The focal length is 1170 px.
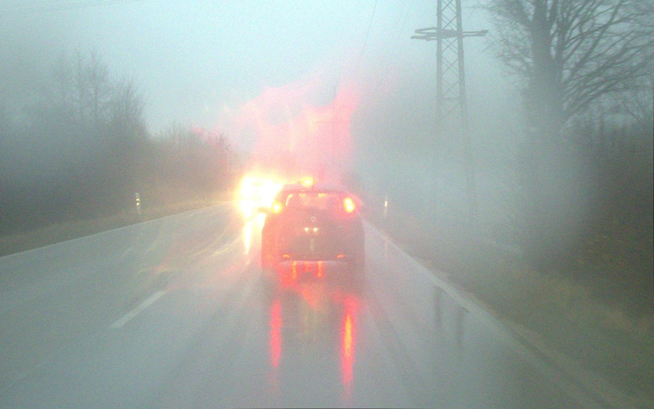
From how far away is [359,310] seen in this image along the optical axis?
17619 mm

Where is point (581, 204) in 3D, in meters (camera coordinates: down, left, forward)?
(0.08, -4.64, 21.06)

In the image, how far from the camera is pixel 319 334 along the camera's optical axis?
57.4ft

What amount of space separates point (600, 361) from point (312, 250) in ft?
26.3

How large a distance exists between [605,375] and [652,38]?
16.3 meters

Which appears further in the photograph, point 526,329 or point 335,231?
point 335,231

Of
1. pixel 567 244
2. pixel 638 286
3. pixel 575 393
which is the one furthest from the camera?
pixel 567 244

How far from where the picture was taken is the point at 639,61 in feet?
77.1

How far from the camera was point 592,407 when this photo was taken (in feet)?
26.7

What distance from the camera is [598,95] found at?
84.8 feet

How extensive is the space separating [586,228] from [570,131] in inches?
213

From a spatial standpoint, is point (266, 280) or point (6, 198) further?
point (6, 198)

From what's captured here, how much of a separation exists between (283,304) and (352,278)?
3.61ft

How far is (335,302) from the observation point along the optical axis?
17.6 m

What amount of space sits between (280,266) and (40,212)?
2464 centimetres

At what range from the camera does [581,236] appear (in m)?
20.2

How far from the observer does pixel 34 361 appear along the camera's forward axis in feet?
32.0

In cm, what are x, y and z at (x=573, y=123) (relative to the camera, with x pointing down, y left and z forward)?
(-166, -539, 2525)

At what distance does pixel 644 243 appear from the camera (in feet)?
55.1

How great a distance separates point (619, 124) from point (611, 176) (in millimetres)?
1141

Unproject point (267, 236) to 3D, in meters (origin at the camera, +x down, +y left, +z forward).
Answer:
(0.54, 0.87, 17.52)

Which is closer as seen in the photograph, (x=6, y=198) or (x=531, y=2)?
(x=531, y=2)

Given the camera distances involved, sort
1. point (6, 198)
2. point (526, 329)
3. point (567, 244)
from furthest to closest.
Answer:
point (6, 198) → point (567, 244) → point (526, 329)
